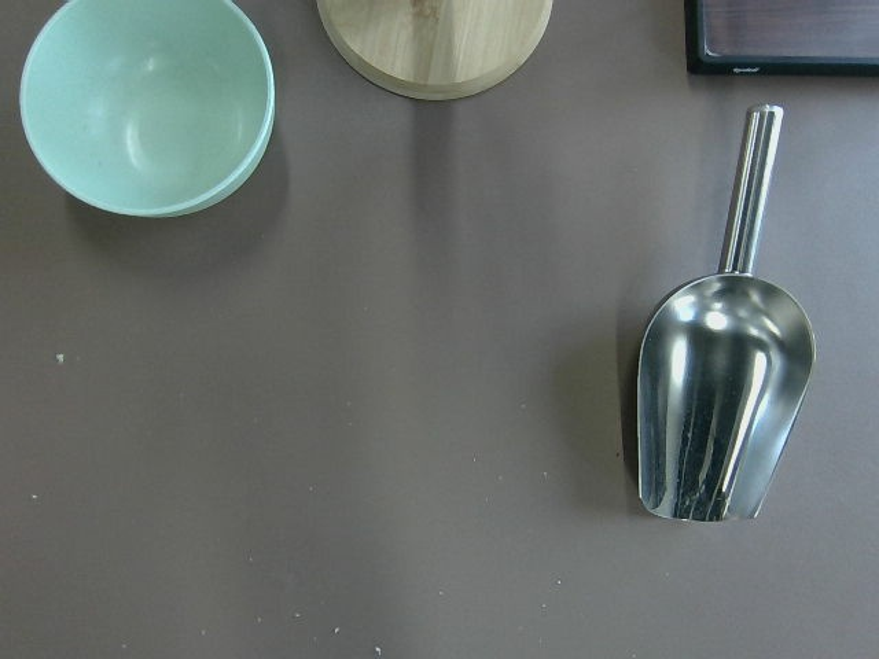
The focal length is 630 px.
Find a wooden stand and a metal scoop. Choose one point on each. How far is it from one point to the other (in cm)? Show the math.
Wooden stand: pixel (431, 41), depth ≈ 39.3 cm
Metal scoop: pixel (727, 397), depth ≈ 37.0 cm
Difference in the image plane ≈ 27.8 cm
Depth difference = 39.3 − 37.0 = 2.3 cm
Straight-line distance = √(difference in the image plane² + depth difference²) = √(27.8² + 2.3²) = 27.9 cm
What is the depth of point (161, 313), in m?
0.386
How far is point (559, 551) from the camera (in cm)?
38.2
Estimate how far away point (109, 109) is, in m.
0.376
